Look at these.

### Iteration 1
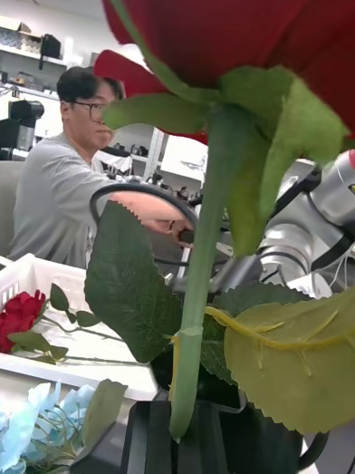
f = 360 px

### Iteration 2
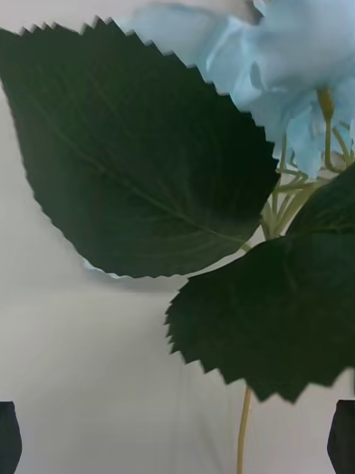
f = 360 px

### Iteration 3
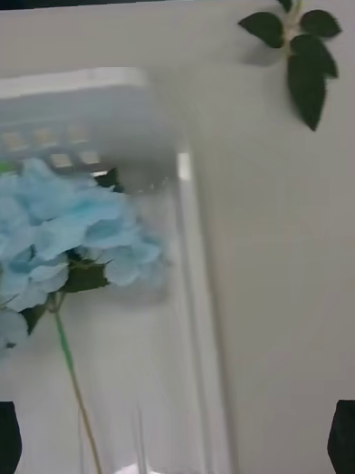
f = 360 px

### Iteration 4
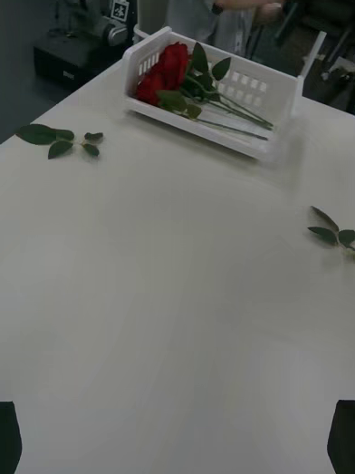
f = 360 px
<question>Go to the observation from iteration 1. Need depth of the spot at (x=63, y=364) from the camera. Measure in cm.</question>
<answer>64.2 cm</answer>
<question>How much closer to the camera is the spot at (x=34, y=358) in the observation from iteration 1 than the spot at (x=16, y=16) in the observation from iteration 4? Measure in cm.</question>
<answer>219.7 cm</answer>
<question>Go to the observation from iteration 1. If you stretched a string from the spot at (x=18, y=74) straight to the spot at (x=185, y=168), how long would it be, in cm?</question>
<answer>336.0 cm</answer>
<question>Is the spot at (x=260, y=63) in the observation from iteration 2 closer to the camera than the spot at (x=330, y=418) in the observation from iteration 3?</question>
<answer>yep</answer>
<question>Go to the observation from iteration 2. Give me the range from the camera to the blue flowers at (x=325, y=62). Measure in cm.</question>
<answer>8.3 cm</answer>
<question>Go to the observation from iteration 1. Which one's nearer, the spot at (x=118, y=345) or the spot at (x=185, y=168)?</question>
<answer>the spot at (x=118, y=345)</answer>
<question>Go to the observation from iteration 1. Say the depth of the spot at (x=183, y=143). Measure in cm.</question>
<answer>292.0 cm</answer>
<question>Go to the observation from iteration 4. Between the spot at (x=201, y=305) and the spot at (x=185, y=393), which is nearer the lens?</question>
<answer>the spot at (x=185, y=393)</answer>
